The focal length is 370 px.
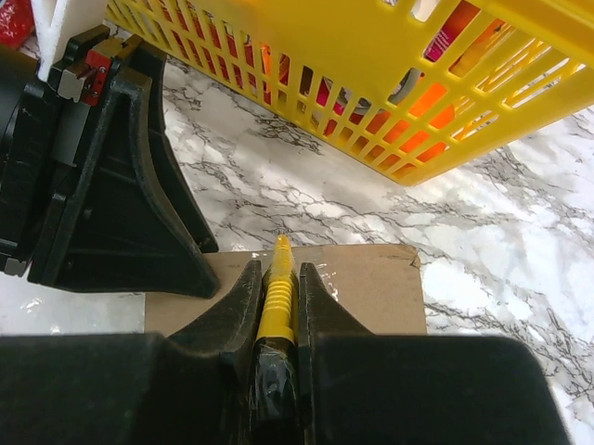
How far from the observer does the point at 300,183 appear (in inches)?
13.31

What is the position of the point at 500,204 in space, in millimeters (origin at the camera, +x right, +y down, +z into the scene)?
(196, -20, 353)

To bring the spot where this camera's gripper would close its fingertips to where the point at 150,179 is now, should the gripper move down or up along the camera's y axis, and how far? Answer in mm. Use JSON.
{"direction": "up", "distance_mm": 39}

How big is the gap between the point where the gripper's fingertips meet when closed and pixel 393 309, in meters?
0.10

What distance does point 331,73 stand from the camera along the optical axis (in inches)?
9.22

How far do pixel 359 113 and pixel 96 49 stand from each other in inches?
7.10

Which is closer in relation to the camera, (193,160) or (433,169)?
(433,169)

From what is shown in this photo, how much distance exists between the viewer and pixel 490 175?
35.9 centimetres

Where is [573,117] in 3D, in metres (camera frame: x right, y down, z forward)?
(0.293, -0.115, 0.385)

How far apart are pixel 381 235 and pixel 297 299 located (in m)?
0.23

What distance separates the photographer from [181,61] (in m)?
0.35

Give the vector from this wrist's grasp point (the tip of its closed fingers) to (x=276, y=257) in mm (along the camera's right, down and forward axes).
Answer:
(-4, -6, 3)

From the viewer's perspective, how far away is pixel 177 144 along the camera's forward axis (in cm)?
33.5

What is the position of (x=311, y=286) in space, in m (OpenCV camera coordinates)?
(0.004, 0.020, 0.116)

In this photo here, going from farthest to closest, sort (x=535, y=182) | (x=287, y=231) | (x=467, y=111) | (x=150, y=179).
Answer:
(x=535, y=182) → (x=287, y=231) → (x=467, y=111) → (x=150, y=179)

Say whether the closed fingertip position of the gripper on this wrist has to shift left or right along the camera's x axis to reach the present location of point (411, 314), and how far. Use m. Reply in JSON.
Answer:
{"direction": "right", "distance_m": 0.072}

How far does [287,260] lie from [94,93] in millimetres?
95

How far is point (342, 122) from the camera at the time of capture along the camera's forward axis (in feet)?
0.93

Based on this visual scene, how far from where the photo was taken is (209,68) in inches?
12.82

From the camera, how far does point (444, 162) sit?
26.0 centimetres

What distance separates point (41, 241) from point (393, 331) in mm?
181

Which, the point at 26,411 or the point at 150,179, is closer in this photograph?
the point at 26,411

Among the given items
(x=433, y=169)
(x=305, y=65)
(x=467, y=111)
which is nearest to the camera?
(x=467, y=111)

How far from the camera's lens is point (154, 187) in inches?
6.14

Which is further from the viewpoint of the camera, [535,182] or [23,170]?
[535,182]

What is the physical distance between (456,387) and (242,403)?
5.5 cm

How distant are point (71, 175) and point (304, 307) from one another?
0.11m
